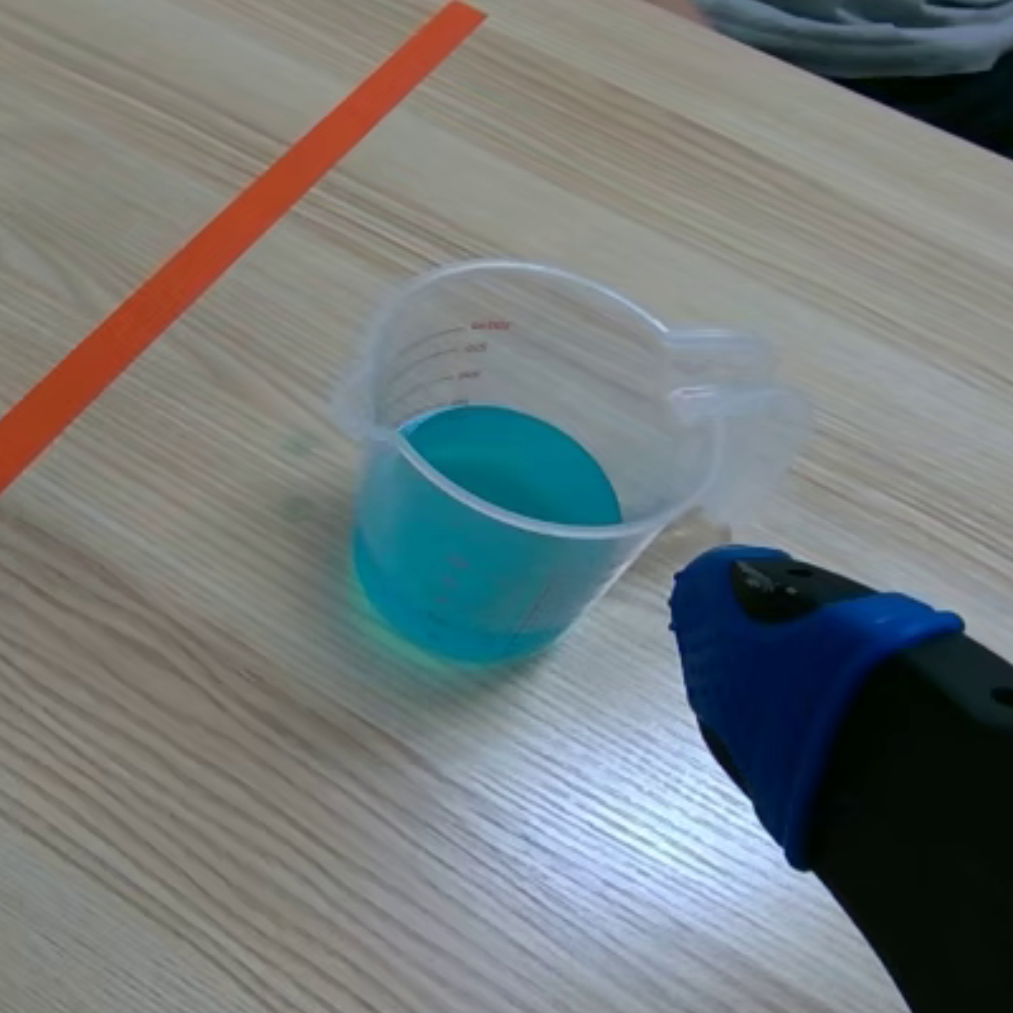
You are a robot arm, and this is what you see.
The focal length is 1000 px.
The span of the blue-liquid cup at (535, 421) from edge to edge is 10.7 cm.
The distance between the lens and the blue-liquid cup at (535, 421) is 30.8 cm.
